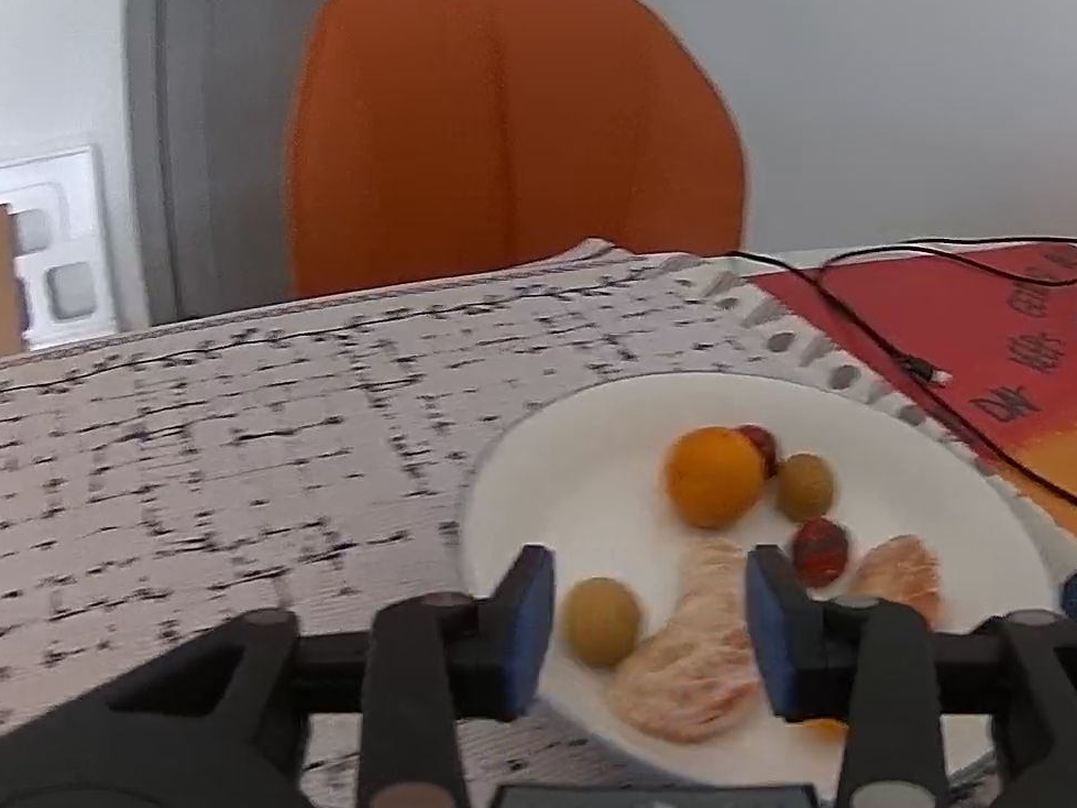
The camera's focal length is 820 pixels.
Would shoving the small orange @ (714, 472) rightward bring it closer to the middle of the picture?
no
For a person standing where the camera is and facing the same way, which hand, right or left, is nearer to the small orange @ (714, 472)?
right
